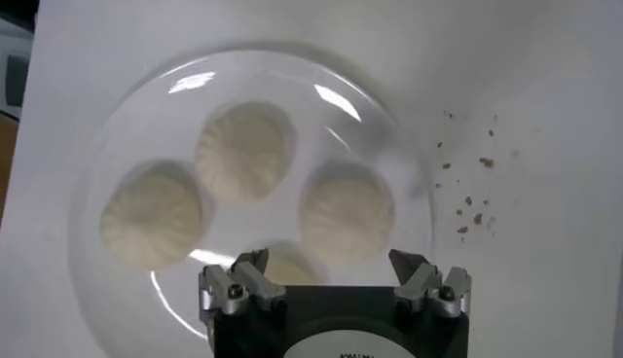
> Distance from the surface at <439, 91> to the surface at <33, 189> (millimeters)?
approx. 395mm
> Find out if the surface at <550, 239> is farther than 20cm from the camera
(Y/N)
Y
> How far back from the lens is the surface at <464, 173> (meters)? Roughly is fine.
approx. 0.31m
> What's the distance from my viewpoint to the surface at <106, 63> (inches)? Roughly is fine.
approx. 12in
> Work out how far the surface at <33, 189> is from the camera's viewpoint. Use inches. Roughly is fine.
approx. 12in
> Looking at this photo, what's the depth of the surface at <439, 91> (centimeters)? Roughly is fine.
approx. 31cm
